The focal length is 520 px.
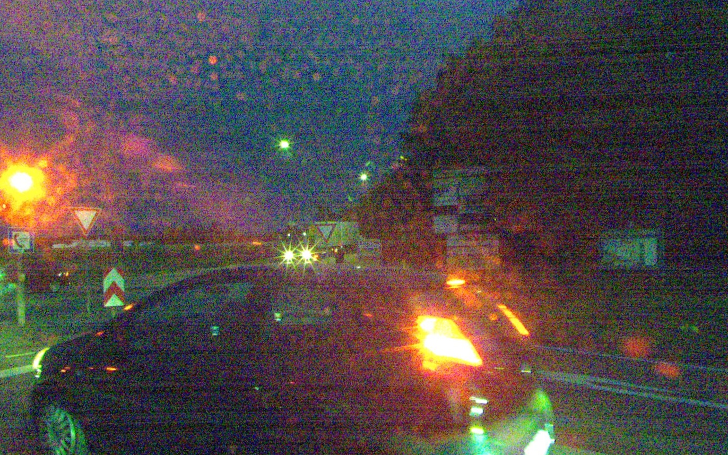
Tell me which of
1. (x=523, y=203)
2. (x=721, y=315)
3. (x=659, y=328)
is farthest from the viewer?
(x=523, y=203)

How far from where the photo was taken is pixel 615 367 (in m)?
7.86

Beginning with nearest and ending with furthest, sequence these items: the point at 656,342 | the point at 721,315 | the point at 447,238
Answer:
the point at 656,342
the point at 721,315
the point at 447,238

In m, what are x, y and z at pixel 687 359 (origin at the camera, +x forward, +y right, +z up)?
(8.36, 4.87, -1.94)

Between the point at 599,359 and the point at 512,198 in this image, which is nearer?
the point at 599,359

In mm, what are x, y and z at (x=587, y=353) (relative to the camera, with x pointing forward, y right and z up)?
(8993, 3689, -2022)

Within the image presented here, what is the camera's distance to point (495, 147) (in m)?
26.0

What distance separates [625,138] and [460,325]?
871 inches

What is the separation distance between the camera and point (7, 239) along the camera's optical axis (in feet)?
37.6

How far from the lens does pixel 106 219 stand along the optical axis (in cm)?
1392

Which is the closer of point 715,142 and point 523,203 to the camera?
point 715,142

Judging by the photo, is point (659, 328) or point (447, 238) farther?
point (447, 238)

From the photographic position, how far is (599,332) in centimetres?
1057

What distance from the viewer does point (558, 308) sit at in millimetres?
15081

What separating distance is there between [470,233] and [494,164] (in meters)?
3.79

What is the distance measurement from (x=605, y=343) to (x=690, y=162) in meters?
15.3

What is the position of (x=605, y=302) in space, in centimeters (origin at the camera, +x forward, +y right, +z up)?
(1661, 728, -223)

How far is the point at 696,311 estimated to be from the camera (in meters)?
14.2

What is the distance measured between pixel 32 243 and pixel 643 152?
23498mm

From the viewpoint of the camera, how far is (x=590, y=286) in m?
19.3

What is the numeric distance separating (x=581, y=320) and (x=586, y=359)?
4.42 meters

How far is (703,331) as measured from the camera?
1093 centimetres

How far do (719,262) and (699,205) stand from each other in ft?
66.5
